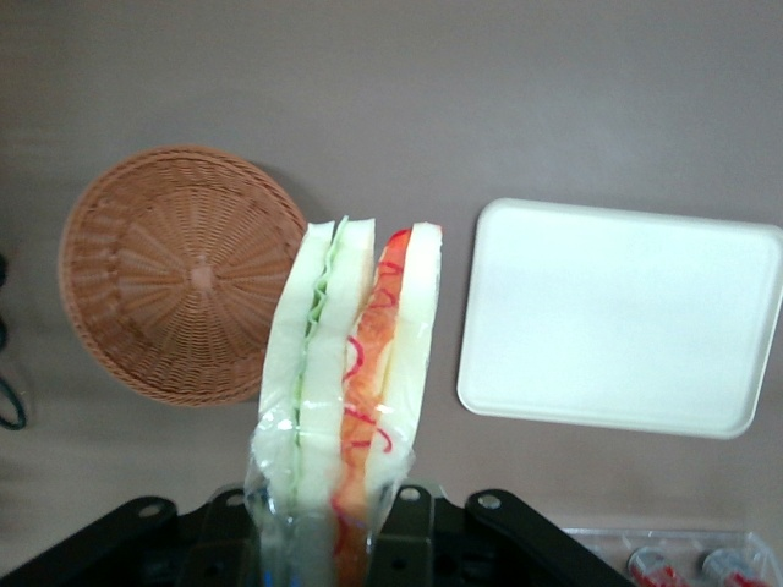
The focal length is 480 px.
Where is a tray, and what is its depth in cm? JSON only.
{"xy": [624, 321], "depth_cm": 58.5}
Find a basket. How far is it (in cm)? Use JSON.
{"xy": [173, 275], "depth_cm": 57.9}
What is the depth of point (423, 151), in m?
0.559
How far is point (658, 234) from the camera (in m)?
0.569
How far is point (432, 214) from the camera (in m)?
0.570
